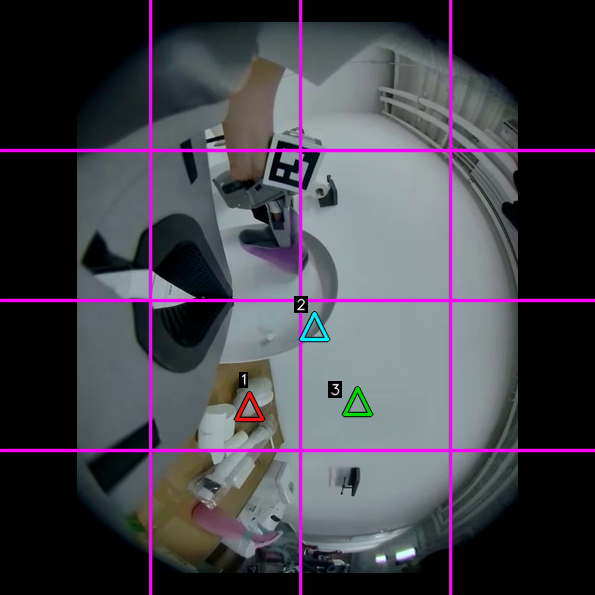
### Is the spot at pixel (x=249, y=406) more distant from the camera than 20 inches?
nope

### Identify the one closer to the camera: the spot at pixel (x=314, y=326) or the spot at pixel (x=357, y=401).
the spot at pixel (x=314, y=326)

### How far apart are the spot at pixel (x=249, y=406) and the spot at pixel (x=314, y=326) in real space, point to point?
12.8 inches

